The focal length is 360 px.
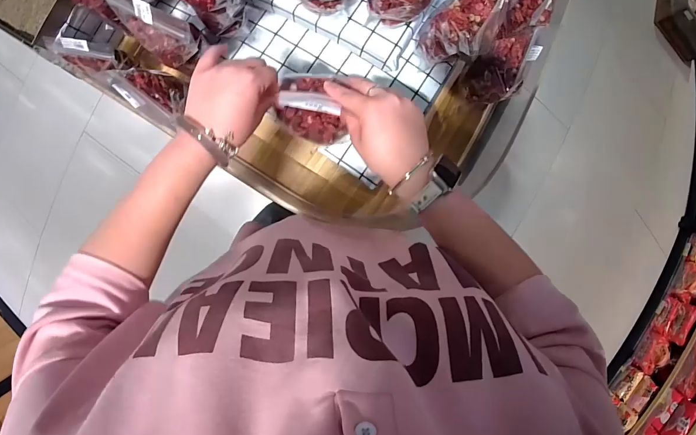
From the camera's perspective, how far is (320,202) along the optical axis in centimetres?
64.4

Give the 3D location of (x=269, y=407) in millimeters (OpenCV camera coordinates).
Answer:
(-36, 94, 157)

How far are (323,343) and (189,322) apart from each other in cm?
7.8

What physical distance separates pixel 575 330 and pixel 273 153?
1.800 ft

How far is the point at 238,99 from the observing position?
290 millimetres

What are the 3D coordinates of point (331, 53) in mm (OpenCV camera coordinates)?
(-20, -261, 536)

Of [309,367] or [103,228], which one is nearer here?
[309,367]

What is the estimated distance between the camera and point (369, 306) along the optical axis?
0.232m

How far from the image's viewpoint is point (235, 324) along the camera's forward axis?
0.616 ft

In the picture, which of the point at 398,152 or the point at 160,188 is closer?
the point at 160,188

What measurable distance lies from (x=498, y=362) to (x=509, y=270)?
0.440ft

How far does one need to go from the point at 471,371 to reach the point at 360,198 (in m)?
0.468

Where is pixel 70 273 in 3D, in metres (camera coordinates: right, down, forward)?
(-0.229, 0.048, 0.235)

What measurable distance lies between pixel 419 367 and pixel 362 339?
4.5cm

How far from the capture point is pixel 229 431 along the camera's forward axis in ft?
0.469

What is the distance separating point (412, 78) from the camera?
54.0 cm

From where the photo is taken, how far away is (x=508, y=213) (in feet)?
4.720

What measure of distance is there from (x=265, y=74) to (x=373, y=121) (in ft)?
0.350

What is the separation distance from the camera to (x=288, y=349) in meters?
0.185

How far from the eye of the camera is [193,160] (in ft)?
0.940
